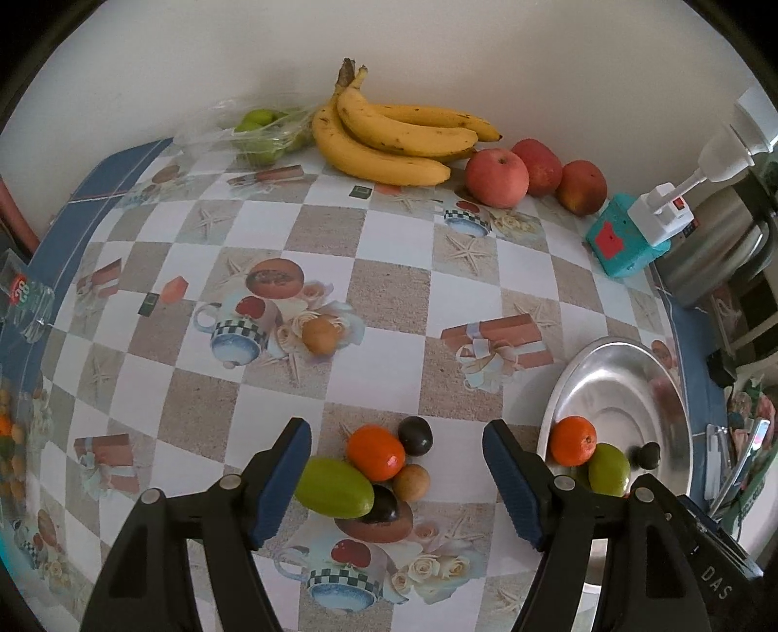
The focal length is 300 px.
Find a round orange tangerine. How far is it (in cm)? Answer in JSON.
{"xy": [376, 451], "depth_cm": 16.3}
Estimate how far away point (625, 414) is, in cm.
22.3
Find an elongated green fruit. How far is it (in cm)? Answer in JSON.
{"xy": [336, 486], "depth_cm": 14.7}
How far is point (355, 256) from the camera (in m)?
0.25
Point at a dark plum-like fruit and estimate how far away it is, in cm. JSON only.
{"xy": [416, 434], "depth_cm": 17.9}
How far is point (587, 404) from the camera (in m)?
0.22
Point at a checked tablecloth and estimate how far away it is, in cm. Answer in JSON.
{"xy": [398, 310], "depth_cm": 23.3}
